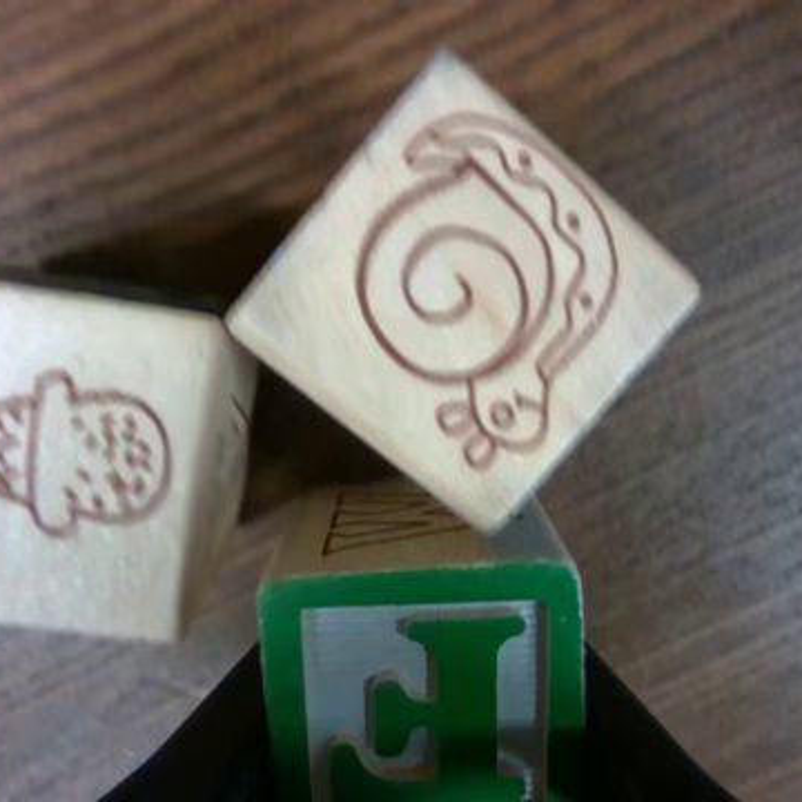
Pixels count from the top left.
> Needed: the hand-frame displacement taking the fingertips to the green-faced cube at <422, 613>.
left: 0.0 cm; up: 2.6 cm; back: 2.0 cm
